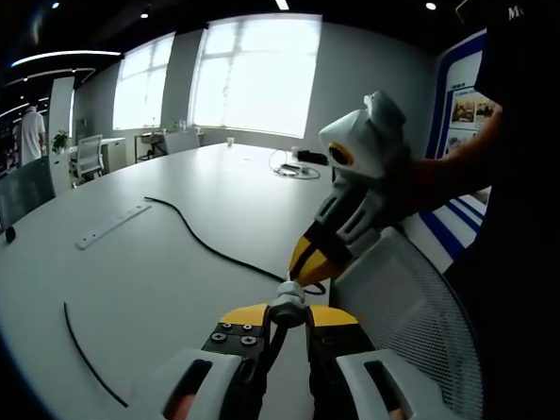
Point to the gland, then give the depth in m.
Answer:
(286, 300), 0.107 m

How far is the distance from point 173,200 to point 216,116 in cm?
243.2

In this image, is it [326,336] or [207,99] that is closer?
[326,336]

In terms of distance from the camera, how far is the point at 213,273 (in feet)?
1.180

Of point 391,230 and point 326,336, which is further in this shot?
point 391,230

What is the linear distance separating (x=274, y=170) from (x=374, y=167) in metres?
1.048

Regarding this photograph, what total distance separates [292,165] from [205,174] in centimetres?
63.1

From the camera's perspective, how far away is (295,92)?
2.195m

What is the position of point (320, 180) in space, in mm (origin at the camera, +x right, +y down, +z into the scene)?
(224, -165, 1098)

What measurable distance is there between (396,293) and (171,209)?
0.616m

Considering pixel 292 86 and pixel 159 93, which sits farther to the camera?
pixel 159 93

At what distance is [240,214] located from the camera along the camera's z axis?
0.598 metres

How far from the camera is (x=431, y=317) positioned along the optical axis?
0.509 feet

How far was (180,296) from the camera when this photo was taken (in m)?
0.289

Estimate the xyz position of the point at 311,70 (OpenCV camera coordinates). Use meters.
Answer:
(0.373, -1.743, 2.028)

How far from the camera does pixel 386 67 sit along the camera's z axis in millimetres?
1662

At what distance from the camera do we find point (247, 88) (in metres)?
2.320

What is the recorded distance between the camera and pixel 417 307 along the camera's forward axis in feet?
0.600
